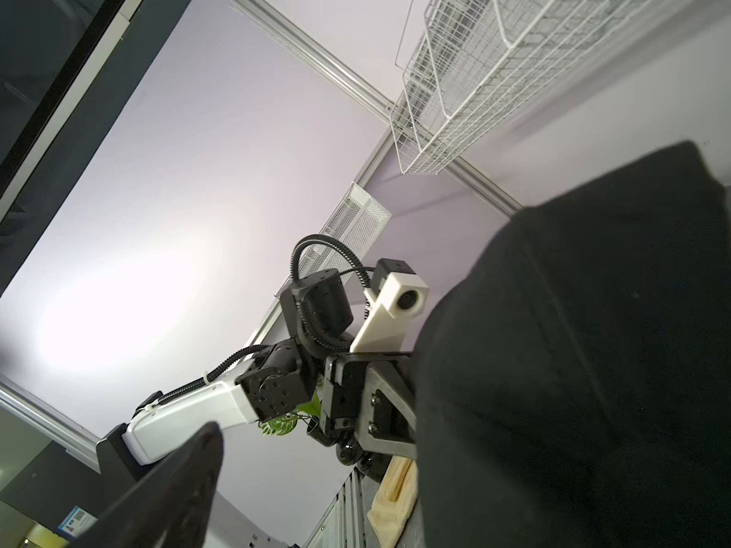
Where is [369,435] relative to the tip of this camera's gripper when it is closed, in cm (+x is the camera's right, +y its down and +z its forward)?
(0.6, 6.5, 13.8)

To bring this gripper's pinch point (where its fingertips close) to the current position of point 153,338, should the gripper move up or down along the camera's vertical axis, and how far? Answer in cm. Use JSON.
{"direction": "down", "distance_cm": 9.6}

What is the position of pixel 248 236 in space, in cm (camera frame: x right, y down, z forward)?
(-28.6, -8.6, 73.6)

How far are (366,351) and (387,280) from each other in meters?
0.060

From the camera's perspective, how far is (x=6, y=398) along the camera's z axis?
677 mm

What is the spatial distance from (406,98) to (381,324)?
0.498 m

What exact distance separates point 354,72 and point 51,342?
0.931 metres

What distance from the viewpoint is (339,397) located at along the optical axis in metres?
0.248

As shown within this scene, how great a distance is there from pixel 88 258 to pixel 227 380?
0.637m

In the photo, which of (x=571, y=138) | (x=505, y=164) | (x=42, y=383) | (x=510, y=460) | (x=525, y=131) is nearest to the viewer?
(x=510, y=460)

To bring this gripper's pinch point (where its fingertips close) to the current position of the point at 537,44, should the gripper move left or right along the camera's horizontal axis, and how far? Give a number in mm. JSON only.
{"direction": "right", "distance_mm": 118}

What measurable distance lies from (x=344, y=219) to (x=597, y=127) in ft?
1.446

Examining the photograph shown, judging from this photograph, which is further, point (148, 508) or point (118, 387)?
point (118, 387)

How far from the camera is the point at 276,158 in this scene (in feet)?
2.406

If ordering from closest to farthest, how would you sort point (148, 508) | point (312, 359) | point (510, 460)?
point (148, 508), point (510, 460), point (312, 359)

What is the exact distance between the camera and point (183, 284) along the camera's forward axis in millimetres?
726

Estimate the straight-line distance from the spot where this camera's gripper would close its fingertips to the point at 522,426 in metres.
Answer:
0.052

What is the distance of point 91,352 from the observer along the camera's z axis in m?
0.713

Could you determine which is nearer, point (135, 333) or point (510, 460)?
point (510, 460)

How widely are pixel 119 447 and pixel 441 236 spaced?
69.3cm

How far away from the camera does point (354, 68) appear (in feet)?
2.284

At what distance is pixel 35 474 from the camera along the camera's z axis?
0.738 meters

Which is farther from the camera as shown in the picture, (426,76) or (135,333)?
(135,333)

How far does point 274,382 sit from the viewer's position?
319 mm

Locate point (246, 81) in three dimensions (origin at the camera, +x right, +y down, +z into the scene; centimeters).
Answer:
(-28.9, -43.2, 71.8)

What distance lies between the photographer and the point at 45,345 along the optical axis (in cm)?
70.1

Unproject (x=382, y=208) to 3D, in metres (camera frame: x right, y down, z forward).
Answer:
(0.032, -0.120, 0.599)
